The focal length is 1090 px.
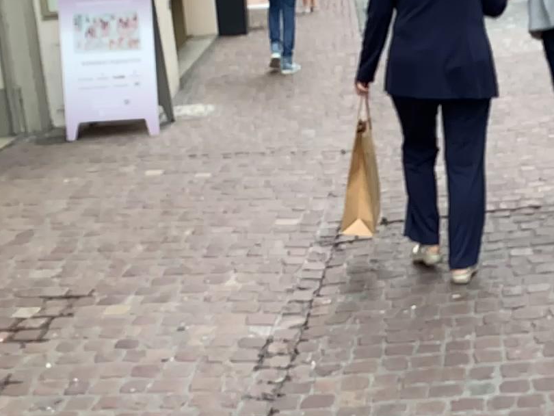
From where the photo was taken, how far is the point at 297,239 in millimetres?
4888

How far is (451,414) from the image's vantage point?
3.11 m

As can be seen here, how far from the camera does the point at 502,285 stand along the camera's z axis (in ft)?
13.1

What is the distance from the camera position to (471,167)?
4.00 metres

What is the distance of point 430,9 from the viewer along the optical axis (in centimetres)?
377

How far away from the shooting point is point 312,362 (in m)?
3.61

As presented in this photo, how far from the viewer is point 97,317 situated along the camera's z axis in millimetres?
4222
